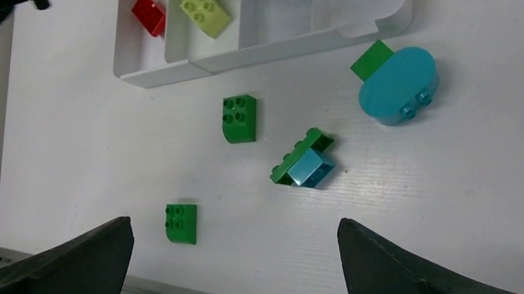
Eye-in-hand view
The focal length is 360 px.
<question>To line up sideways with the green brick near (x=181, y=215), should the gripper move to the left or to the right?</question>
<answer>Left.</answer>
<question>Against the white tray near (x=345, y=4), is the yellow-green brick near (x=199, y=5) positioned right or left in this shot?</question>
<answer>Left.</answer>
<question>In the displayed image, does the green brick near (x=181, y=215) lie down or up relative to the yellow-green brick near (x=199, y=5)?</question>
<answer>Down.</answer>
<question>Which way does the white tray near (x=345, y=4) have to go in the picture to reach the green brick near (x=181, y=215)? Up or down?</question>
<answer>Down.</answer>
